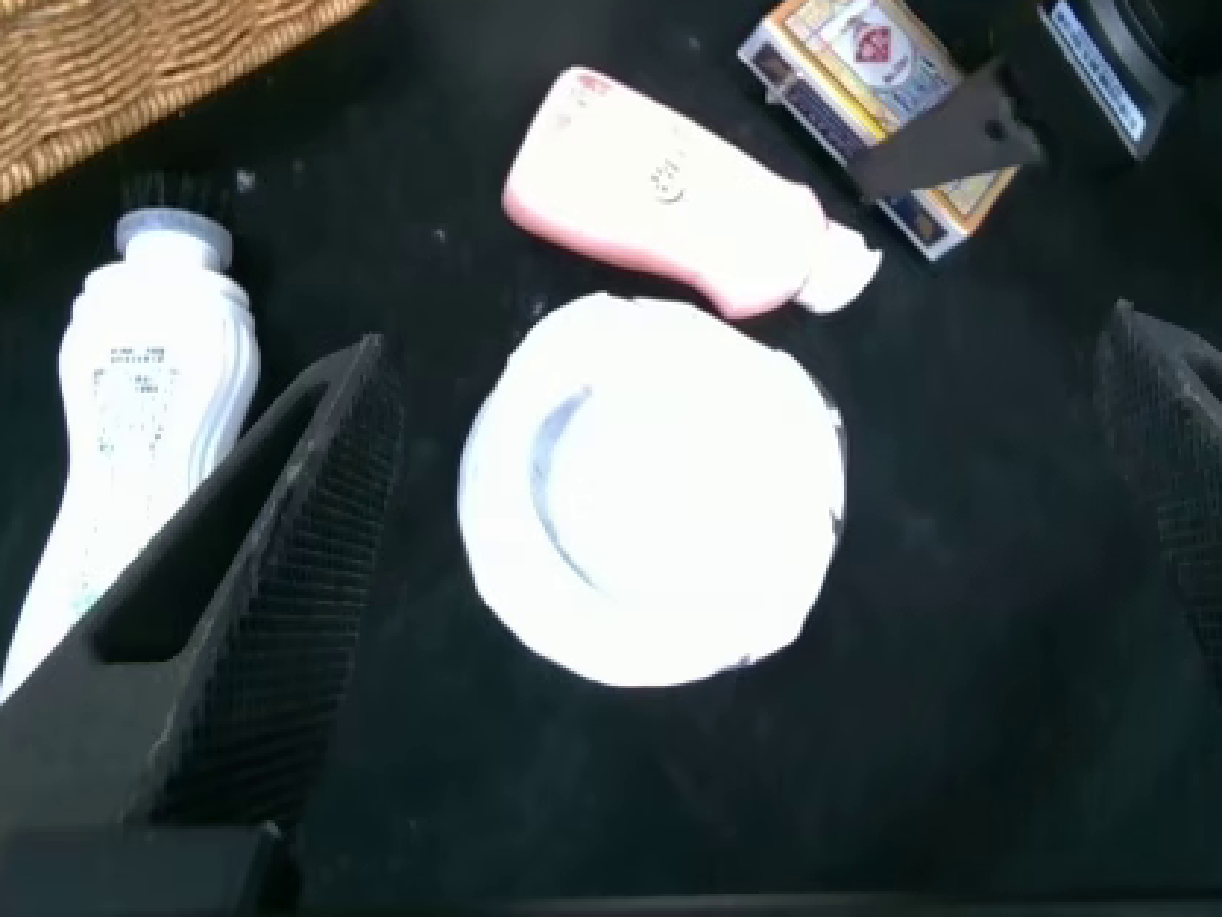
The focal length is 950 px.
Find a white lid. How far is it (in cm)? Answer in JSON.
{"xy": [652, 484], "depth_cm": 24.3}
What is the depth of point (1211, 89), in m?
0.410
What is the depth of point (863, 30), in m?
0.325
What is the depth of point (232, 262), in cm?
26.2
